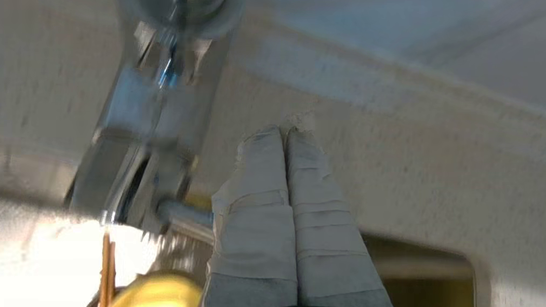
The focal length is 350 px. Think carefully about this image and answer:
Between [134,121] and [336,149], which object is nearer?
[134,121]

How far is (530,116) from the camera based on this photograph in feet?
0.900

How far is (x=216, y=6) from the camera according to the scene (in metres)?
0.121

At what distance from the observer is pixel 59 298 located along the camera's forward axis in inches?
13.95

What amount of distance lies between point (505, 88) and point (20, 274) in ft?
1.545

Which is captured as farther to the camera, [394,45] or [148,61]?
[394,45]

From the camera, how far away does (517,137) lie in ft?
0.981

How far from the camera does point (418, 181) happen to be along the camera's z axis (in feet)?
0.897

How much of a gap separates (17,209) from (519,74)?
467 millimetres

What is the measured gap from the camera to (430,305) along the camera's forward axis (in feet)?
1.002

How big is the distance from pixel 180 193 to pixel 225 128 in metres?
0.091

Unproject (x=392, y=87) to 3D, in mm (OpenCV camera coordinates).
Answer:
(84, -47, 255)

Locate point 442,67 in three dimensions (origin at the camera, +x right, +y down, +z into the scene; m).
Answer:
(0.109, -0.056, 0.234)

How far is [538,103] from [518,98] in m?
0.018

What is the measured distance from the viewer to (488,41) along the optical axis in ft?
0.685

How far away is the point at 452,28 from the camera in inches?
7.98

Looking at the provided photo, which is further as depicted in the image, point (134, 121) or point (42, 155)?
point (42, 155)

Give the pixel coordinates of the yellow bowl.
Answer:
(154, 299)
